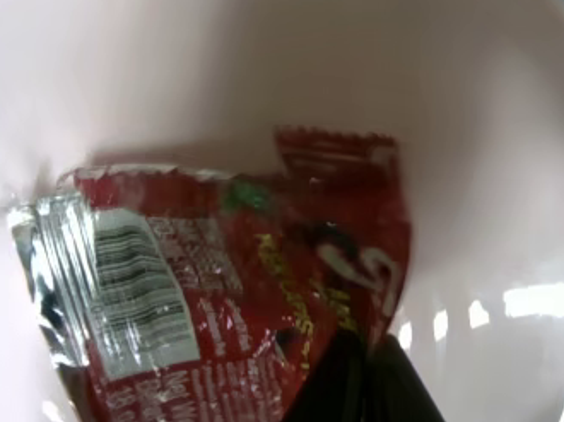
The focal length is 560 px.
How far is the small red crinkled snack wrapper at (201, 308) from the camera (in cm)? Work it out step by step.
True size ≈ 7.3 cm
Edges: (47, 339), (406, 269)
Size in the image = sqrt((406 - 47)^2 + (339 - 269)^2) = 366 px
Distance = focal length * true size / size in the image = 560 * 7.3 / 366 = 11.2 cm
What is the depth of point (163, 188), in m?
0.101
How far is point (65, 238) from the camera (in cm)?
10.4
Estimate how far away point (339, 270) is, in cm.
10.1
